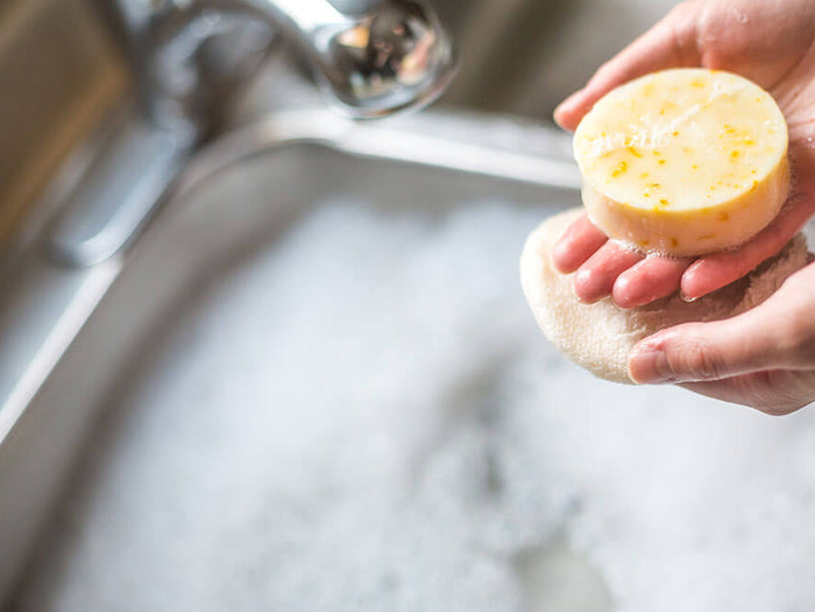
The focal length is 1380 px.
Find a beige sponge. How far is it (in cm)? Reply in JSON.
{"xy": [625, 326], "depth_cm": 54.0}
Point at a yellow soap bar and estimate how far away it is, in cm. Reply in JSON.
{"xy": [684, 162], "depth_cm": 51.6}
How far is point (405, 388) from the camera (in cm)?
68.7
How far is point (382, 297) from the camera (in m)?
0.721
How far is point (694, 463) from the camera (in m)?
0.633
